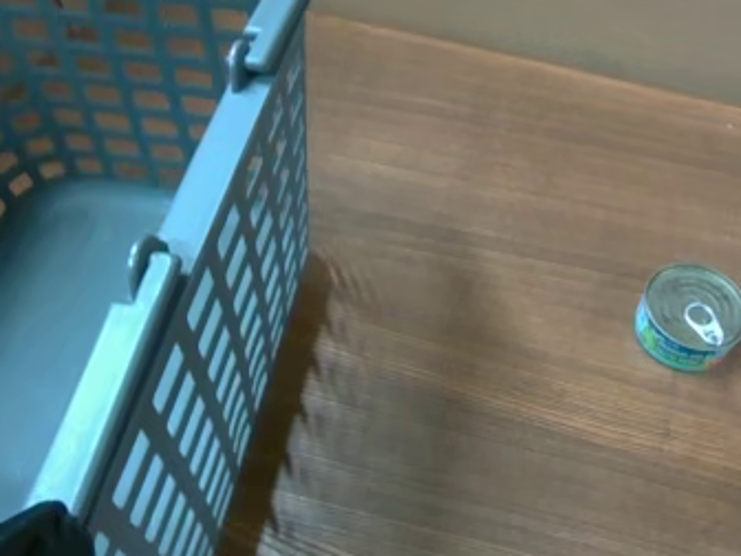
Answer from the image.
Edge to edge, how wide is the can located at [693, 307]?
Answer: I'd say 8 centimetres.
